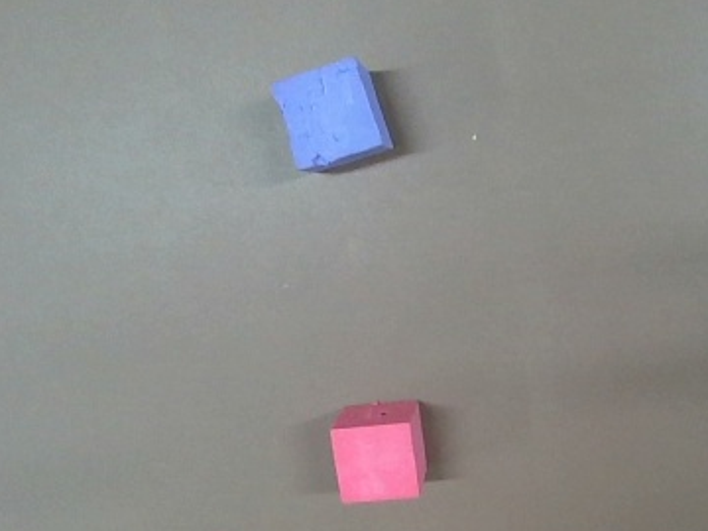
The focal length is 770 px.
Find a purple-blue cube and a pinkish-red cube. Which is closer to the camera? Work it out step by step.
Purple-blue cube: at (331, 113), depth ≈ 50.7 cm
Pinkish-red cube: at (380, 455), depth ≈ 56.3 cm
Compare the depths: 50.7 < 56.3
Closer to the camera: purple-blue cube
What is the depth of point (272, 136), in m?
0.57
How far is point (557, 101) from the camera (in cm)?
55.6
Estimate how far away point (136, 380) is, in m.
0.61
